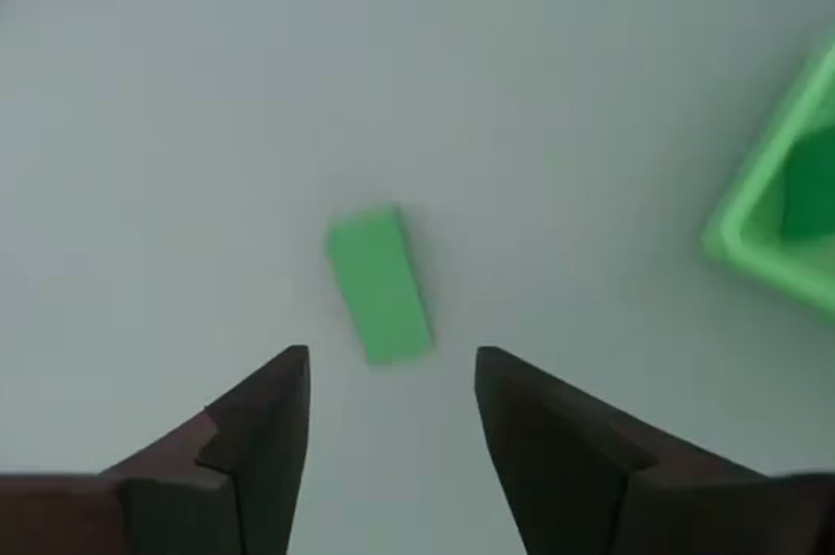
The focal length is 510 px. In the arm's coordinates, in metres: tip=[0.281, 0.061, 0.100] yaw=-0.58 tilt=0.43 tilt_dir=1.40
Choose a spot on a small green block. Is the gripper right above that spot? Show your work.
Small green block: pixel (368, 256)
Going straight down, the gripper lands at: (417, 344)
Offset right in the image ≈ -0.019 m
Offset up in the image ≈ 0.036 m
Image right, in the arm's axes = (cos(yaw), sin(yaw)) = (cos(-0.58), sin(-0.58)) = (0.836, -0.548)
Image up, in the arm's axes = (-sin(yaw), cos(yaw)) = (0.548, 0.836)
Move = offset right × image right + offset up × image up = -0.019 × (0.836, -0.548) + 0.036 × (0.548, 0.836) = (0.004, 0.041) m
Goal = tip + move = (0.281, 0.061) + (0.004, 0.041) = (0.285, 0.102) m
Length of the move = √(0.004² + 0.041²) = 0.041 m
Lined up (within 0.02 m)? 0.041 ≥ 0.02, so no
